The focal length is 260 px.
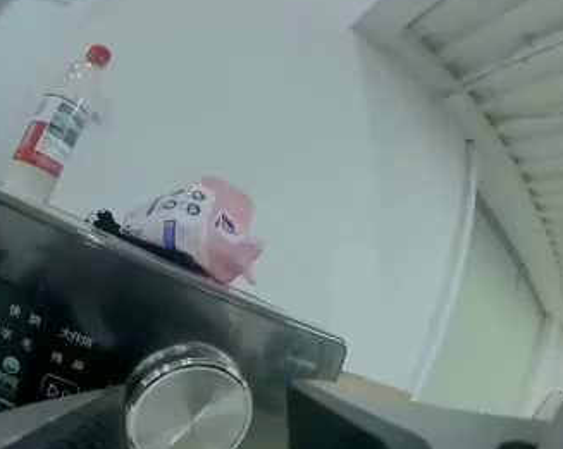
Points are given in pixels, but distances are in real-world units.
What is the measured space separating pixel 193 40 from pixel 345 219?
97.3 cm

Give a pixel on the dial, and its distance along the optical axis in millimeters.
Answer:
(190, 406), 93 millimeters

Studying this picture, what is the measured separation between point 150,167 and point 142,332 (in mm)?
838

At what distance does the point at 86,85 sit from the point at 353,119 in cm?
119.1

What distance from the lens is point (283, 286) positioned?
3.271 feet

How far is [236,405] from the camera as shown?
0.10m

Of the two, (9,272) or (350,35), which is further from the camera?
(350,35)

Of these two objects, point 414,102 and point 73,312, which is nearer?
point 73,312

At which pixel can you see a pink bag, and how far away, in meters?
[204, 226], 0.359 meters

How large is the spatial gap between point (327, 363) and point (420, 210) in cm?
146.2

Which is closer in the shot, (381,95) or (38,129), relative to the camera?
(38,129)

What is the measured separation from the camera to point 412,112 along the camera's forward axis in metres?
1.48

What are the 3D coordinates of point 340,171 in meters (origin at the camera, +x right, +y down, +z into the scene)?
(0.257, -0.232, 1.170)

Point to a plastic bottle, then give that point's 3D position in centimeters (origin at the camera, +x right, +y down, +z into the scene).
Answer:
(57,129), at (-24.2, -11.8, 21.7)

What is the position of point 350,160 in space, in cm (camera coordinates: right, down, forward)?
(31.3, -28.5, 120.4)

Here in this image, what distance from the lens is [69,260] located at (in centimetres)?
8.7

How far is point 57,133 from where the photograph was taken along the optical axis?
0.714 feet

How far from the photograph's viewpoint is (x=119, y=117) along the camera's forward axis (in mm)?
767

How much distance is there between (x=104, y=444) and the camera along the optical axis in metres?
0.05

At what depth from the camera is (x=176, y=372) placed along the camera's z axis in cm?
9.3
